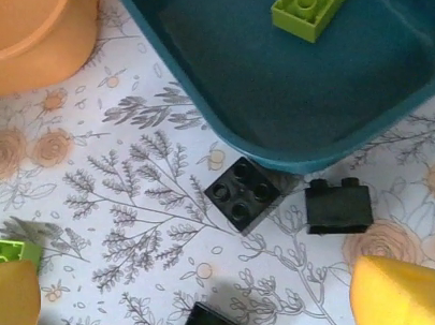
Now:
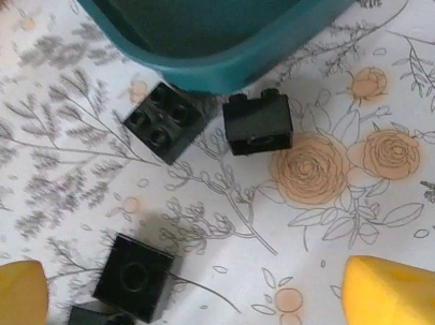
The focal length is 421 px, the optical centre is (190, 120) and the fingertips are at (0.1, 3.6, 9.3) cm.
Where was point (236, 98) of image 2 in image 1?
[317, 183]
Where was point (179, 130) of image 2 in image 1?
[259, 206]
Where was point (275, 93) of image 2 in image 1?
[356, 184]
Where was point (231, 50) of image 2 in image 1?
[323, 149]
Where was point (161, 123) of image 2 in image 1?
[242, 198]
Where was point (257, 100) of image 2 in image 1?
[338, 189]
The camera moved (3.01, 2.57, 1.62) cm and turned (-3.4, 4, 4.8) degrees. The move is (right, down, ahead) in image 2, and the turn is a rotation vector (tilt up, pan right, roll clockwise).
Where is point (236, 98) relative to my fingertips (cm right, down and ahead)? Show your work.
Match in image 1: (317, 183)
Lens distortion: small
Corrected for the turn = (317, 183) rotated by (3.4, -4, -4.8) degrees = (289, 147)
Shift in x = 289 - 236 = 53 px
Pixels from centre = 289 - 190 = 99 px
Depth = (focal length · move right - pixels from centre · move ahead) / shift = (421 · 3.01 - 99 · 1.62) / 53 = (1267.21 - 160.38) / 53 = 1106.83 / 53 = 20.9 cm
Right of the camera = (x - centre x) · depth / focal length = (236 - 190) · 20.9 / 421 = 2.3 cm
Down from the camera = (y - centre y) · depth / focal length = (98 - 120) · 20.9 / 421 = -1.1 cm
Offset = (right, down, depth) - fingertips = (2.3, -1.1, 20.9) - (0.1, 3.6, 9.3) = (2.2, -4.7, 11.6) cm
Would closing now pinch that exact spot? no
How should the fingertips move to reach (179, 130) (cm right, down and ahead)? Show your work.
Match in image 1: (259, 206)
Lens distortion: small
Corrected for the turn = (259, 206) rotated by (3.4, -4, -4.8) degrees = (234, 175)
Shift in x = 234 - 179 = 55 px
Pixels from centre = 234 - 190 = 44 px
Depth = (focal length · move right - pixels from centre · move ahead) / shift = (421 · 3.01 - 44 · 1.62) / 55 = (1267.21 - 71.28) / 55 = 1195.93 / 55 = 21.7 cm
Right of the camera = (x - centre x) · depth / focal length = (179 - 190) · 21.7 / 421 = -0.6 cm
Down from the camera = (y - centre y) · depth / focal length = (130 - 120) · 21.7 / 421 = 0.5 cm
Offset = (right, down, depth) - fingertips = (-0.6, 0.5, 21.7) - (0.1, 3.6, 9.3) = (-0.7, -3.1, 12.4) cm
Would closing now pinch that exact spot? no
